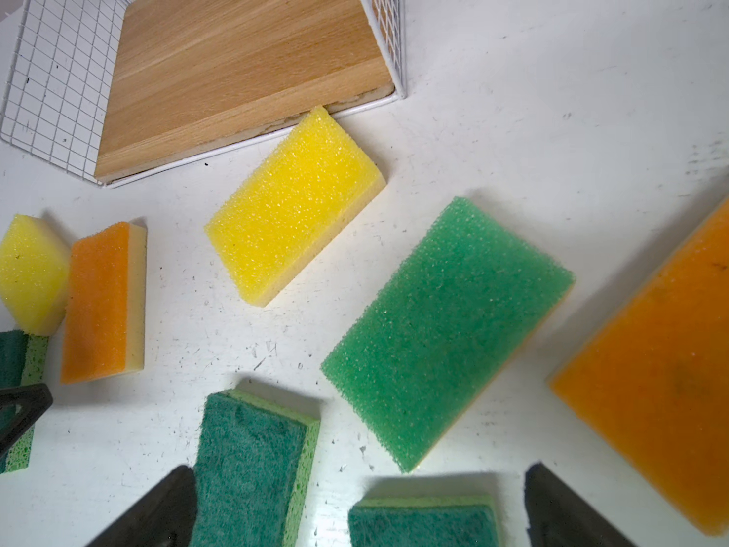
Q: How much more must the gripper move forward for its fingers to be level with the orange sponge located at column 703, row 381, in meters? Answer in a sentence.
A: Counting only the direction the gripper points, the orange sponge located at column 703, row 381 is ahead of the jaw tips by 0.035 m.
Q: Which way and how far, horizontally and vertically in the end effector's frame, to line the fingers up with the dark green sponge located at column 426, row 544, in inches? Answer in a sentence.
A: The alignment correction needed for the dark green sponge located at column 426, row 544 in gripper coordinates is 1.2 in right and 3.0 in down.
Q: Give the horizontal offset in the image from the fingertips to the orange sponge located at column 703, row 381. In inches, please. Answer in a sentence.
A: I need to move sideways to line up with the orange sponge located at column 703, row 381, and the move is 5.1 in right.
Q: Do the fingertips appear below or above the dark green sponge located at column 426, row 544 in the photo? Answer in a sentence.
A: The fingertips appear above the dark green sponge located at column 426, row 544 in the photo.
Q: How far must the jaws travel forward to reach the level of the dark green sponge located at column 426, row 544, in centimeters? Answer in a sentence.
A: Only counting the approach direction, the dark green sponge located at column 426, row 544 is forward of the fingertip plane by 2.4 cm.
